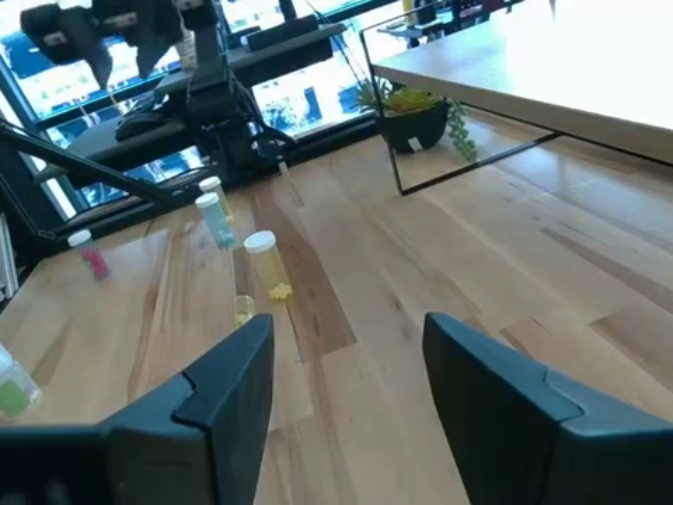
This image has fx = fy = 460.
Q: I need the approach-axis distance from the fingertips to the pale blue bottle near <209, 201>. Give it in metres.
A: Along where the gripper points, the separation between its tips and the pale blue bottle near <209, 201> is 0.422 metres.
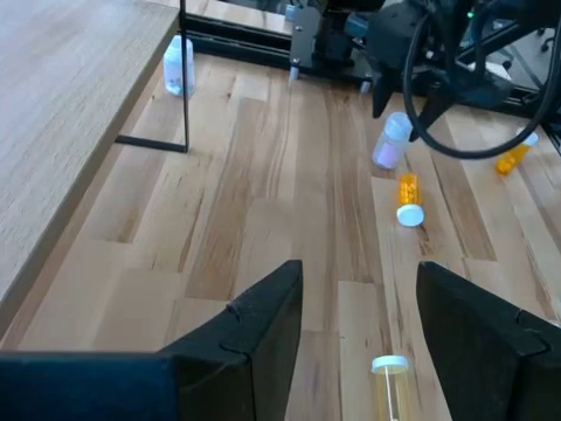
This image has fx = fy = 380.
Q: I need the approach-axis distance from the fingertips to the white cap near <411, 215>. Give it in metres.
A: Along where the gripper points, the separation between its tips and the white cap near <411, 215> is 0.271 metres.
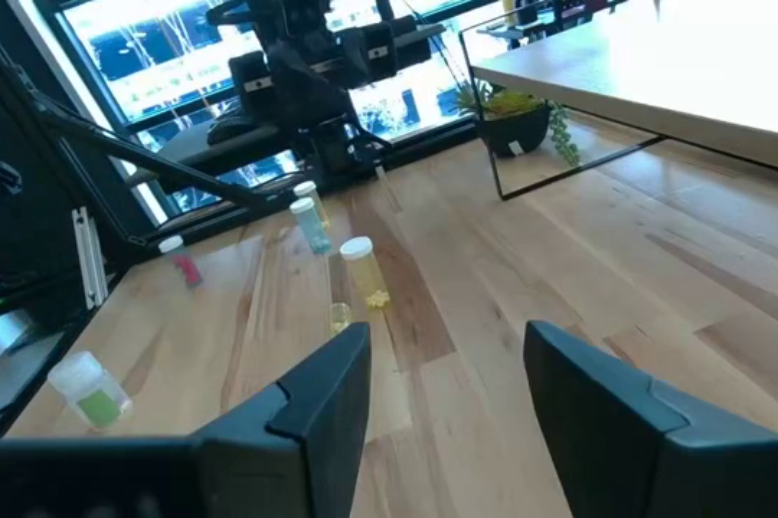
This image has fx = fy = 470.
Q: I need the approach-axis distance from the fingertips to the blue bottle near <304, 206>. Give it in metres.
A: Along where the gripper points, the separation between its tips and the blue bottle near <304, 206> is 0.422 metres.
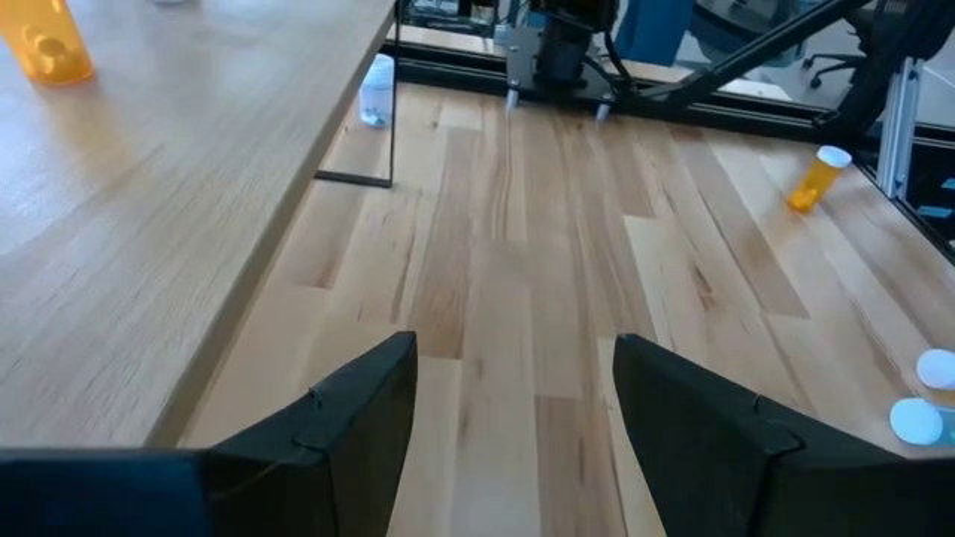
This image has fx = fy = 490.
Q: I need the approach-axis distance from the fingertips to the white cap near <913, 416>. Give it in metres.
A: Along where the gripper points, the separation between its tips and the white cap near <913, 416> is 0.147 metres.
